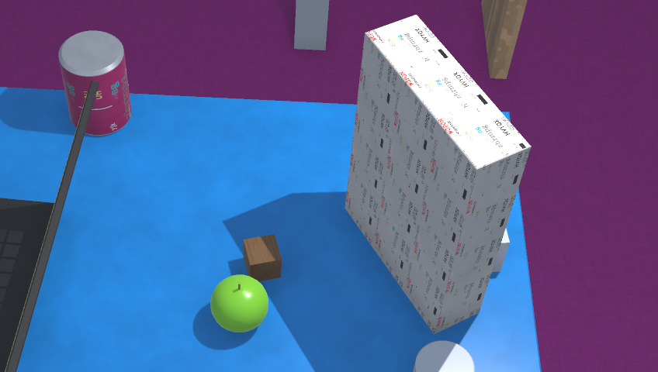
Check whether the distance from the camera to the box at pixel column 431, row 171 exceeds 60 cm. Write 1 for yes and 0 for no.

1

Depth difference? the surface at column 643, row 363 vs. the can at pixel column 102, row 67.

Relative to the can at pixel column 102, row 67, the surface at column 643, row 363 is further back by 100.8 cm.

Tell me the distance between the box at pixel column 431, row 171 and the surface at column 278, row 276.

From the box at pixel column 431, row 171 to the surface at column 278, row 276 it is 25.3 cm.

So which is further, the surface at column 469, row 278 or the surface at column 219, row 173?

Out of the surface at column 469, row 278 and the surface at column 219, row 173, the one further from the camera is the surface at column 219, row 173.

